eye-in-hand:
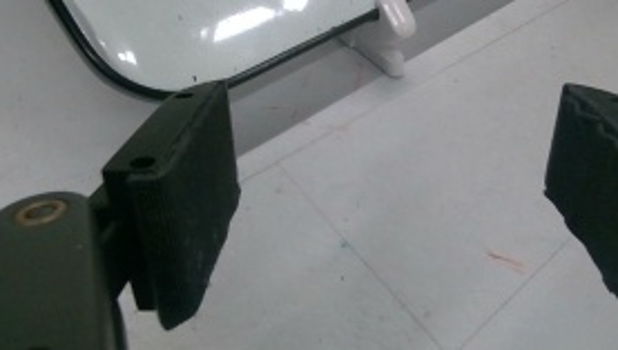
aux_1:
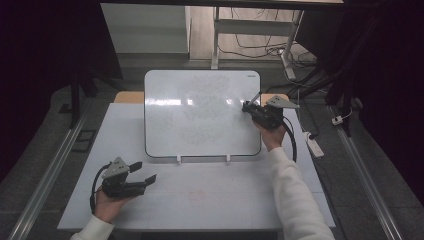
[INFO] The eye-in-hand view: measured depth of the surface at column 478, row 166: 0.192 m
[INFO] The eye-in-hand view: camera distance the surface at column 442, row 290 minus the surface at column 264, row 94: -0.052 m
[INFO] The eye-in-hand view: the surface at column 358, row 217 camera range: 0.176 m
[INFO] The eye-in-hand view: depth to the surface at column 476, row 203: 0.181 m
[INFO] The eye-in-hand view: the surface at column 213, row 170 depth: 0.100 m
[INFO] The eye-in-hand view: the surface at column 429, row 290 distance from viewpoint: 0.160 m
